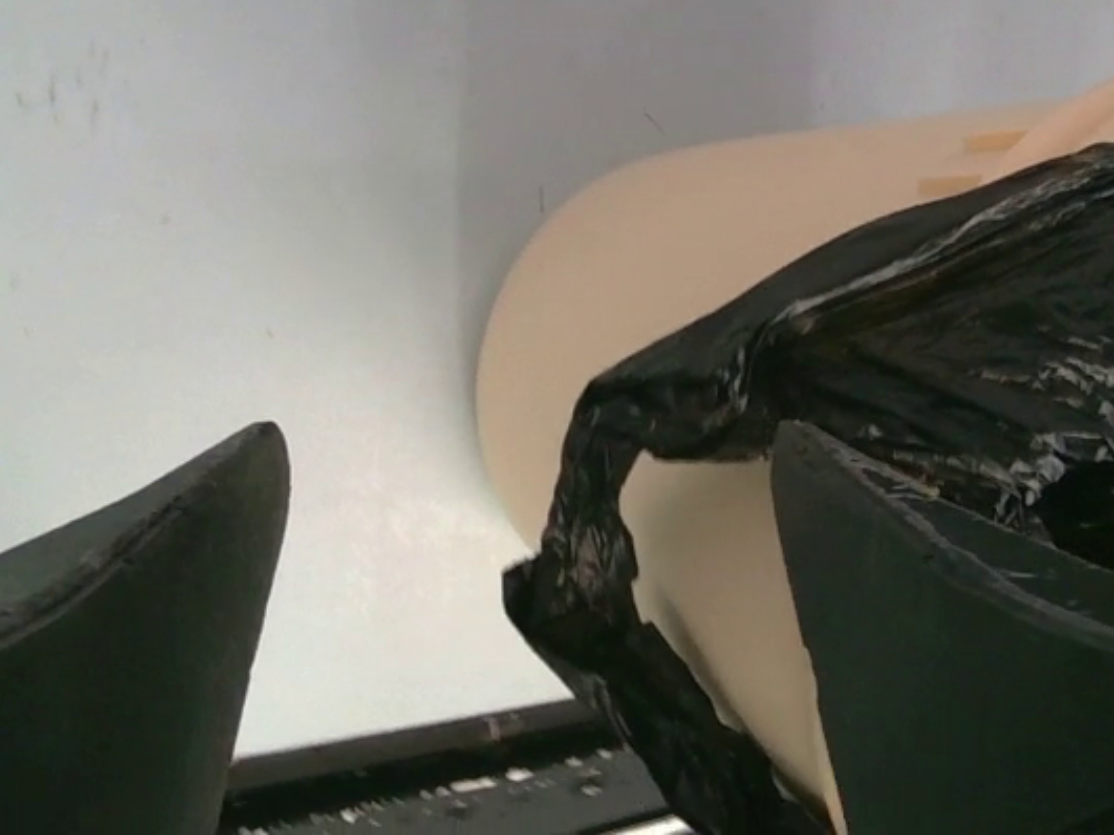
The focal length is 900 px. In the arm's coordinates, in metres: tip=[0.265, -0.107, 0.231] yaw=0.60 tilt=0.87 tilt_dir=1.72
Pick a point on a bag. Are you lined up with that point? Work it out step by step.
Bag: at (1112, 277)
Spot straight below the gripper: (266, 316)
Offset right in the picture ≈ 0.099 m
Offset up in the picture ≈ 0.026 m
Picture right, in the arm's axes = (cos(yaw), sin(yaw)) = (cos(0.60), sin(0.60)) = (0.825, 0.565)
Picture up, in the arm's axes = (-sin(yaw), cos(yaw)) = (-0.565, 0.825)
Move = offset right × picture right + offset up × picture up = 0.099 × (0.825, 0.565) + 0.026 × (-0.565, 0.825) = (0.067, 0.077) m
Target = tip + move = (0.265, -0.107) + (0.067, 0.077) = (0.332, -0.030) m
Distance to move = √(0.067² + 0.077²) = 0.102 m
Lined up (within 0.02 m)? 0.102 ≥ 0.02, so no
